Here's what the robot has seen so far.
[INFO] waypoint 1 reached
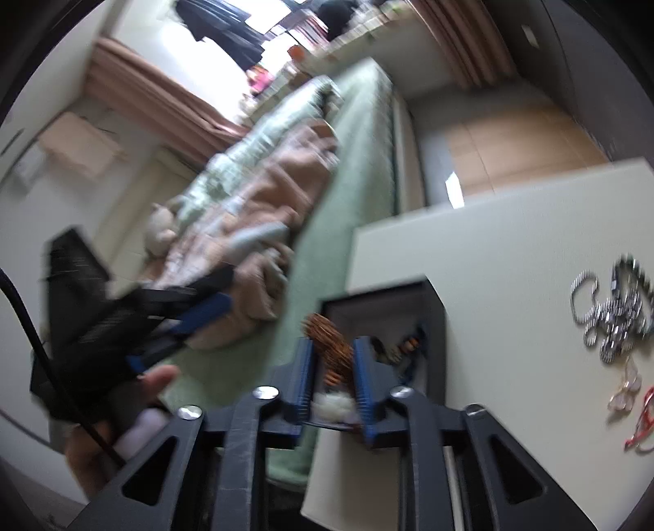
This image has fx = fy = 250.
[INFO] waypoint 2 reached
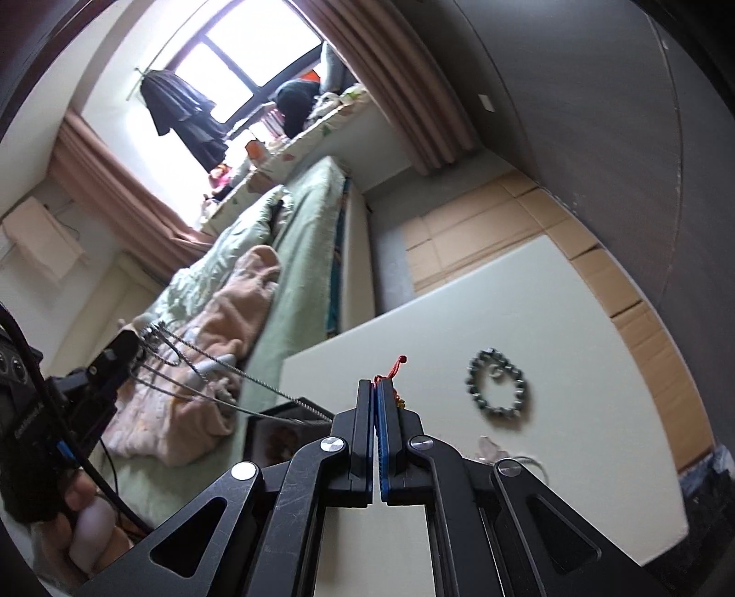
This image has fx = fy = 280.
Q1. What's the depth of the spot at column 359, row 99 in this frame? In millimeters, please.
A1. 1276 mm

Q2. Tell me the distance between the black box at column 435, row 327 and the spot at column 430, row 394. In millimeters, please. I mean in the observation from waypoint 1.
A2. 51 mm

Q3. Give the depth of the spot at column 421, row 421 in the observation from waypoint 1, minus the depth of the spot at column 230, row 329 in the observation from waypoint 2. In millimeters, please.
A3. -508 mm

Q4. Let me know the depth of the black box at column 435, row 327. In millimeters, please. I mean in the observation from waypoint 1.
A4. 169 mm

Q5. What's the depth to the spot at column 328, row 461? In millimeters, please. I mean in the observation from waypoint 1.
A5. 203 mm

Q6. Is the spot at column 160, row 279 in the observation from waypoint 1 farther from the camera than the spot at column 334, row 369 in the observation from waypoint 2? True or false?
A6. true

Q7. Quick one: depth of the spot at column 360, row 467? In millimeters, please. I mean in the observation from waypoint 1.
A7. 182 mm

